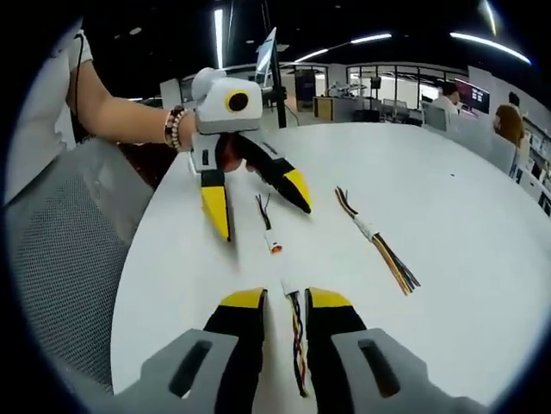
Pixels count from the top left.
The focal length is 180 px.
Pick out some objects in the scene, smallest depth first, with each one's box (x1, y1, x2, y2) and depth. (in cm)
- wire connector cable: [286, 291, 309, 398]; 8.2 cm
- wire connector cable: [335, 187, 420, 295]; 11.7 cm
- wire connector cable: [256, 194, 282, 254]; 16.4 cm
- beaded bracelet: [164, 105, 188, 151]; 20.5 cm
- computer monitor: [370, 77, 381, 91]; 327.6 cm
- gray mesh chair: [381, 98, 394, 119]; 405.7 cm

